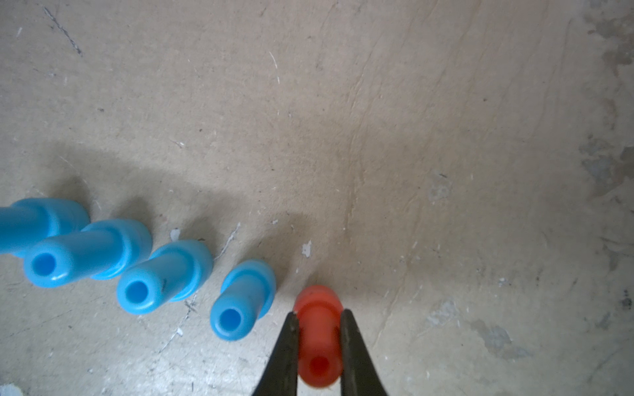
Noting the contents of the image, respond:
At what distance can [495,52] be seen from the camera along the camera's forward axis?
0.462 feet

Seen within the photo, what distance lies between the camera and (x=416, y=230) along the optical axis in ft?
0.433

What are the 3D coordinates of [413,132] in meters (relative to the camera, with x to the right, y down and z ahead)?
(0.059, -0.036, 0.134)

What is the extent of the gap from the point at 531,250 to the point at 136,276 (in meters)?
0.208

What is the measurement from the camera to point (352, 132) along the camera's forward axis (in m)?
0.131

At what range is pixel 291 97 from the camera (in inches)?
5.08

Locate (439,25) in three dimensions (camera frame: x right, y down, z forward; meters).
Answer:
(0.077, -0.099, 0.138)

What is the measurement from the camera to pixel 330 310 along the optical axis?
0.098m

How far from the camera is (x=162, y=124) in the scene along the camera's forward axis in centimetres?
12.3

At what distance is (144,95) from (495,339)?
24.2 centimetres

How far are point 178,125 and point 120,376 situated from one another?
127mm

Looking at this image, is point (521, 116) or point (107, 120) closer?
point (107, 120)

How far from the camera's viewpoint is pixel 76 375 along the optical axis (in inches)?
4.52

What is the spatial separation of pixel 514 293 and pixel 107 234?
22.1cm

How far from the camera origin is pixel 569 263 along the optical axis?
0.457ft

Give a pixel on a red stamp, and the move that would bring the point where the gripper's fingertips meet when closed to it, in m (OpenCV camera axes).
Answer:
(318, 328), offset (0.001, -0.003, -0.009)
